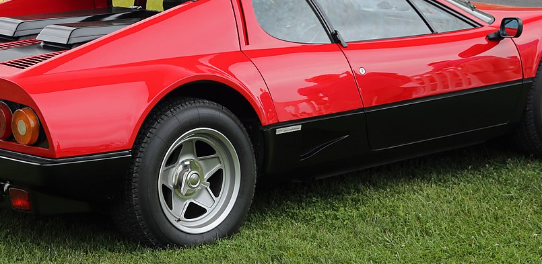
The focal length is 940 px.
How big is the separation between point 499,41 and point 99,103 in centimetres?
241

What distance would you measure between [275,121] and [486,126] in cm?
147

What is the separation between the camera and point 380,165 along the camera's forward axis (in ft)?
16.8

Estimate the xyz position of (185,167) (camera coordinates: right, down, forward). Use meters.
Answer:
(-0.38, 0.16, 4.16)

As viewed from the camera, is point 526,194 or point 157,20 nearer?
point 157,20

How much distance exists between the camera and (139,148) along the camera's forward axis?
12.9 feet

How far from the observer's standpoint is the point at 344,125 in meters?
4.55

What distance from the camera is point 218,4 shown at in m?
4.34

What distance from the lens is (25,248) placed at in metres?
4.15

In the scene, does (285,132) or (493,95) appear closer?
(285,132)

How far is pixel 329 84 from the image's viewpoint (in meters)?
4.47

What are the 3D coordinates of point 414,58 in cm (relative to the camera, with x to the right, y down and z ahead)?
(73, -37, 481)

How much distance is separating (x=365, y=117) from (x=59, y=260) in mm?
1611

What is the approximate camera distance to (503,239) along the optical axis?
169 inches

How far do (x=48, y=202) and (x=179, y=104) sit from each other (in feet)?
2.27

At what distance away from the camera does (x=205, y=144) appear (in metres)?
4.27

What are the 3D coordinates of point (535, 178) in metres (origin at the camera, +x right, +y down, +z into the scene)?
(1.43, 0.25, 5.14)

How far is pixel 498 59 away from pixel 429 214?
3.50ft

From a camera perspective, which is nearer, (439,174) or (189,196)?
(189,196)

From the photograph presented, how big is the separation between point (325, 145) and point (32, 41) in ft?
4.84

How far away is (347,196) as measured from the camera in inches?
193
